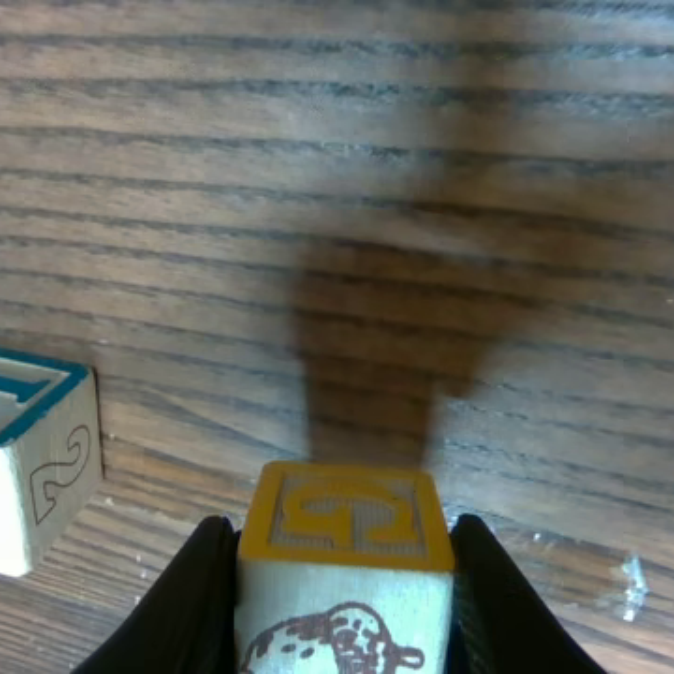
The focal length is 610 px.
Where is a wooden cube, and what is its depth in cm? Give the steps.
Location: (347, 551)
Edge pixels: (237, 566), (452, 578)
Size in the image = √((452 − 237)² + (578 − 566)²) = 215 px
Actual size ≈ 2.7 cm
Depth = focal length × actual size / size in the image = 610 × 2.7 / 215 = 7.7 cm
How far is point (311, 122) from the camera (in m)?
0.098
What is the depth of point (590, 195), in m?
0.094
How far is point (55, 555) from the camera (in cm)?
15.6
